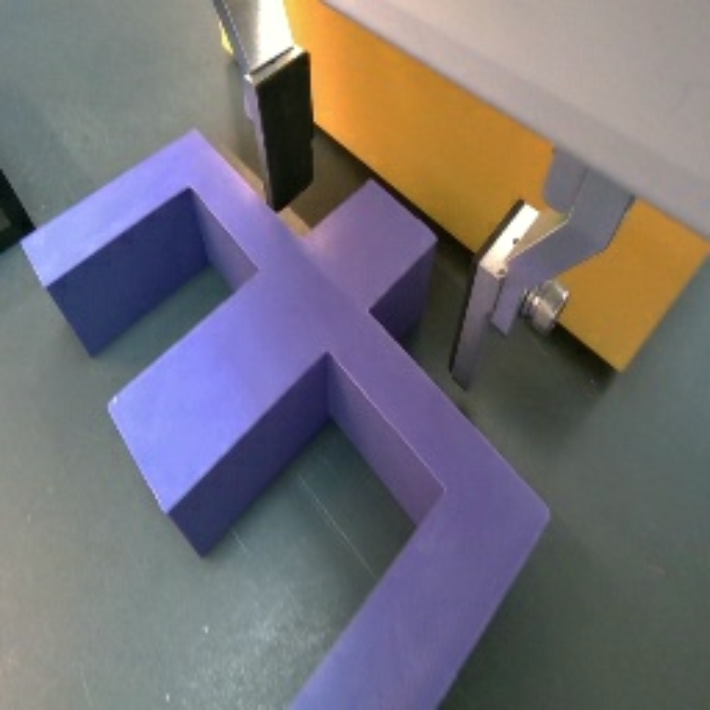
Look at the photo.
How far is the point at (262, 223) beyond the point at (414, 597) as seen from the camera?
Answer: It's 4.9 centimeters farther away.
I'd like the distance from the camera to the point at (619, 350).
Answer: 14.4 centimeters.
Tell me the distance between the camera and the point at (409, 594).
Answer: 9.4 centimeters or so.
